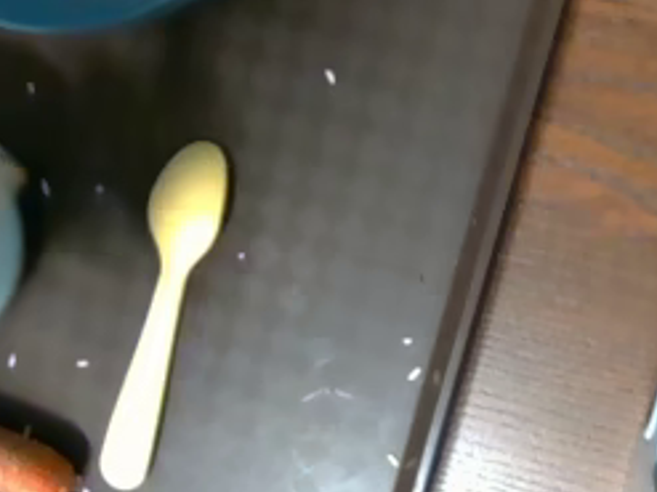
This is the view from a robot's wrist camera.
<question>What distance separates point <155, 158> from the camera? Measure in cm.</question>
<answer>40.0 cm</answer>
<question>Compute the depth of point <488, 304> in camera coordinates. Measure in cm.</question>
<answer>35.1 cm</answer>
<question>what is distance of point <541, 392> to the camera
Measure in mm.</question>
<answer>345 mm</answer>
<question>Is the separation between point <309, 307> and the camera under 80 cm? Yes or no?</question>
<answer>yes</answer>
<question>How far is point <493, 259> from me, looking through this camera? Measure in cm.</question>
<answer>34.8 cm</answer>
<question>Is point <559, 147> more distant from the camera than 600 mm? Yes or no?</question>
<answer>no</answer>
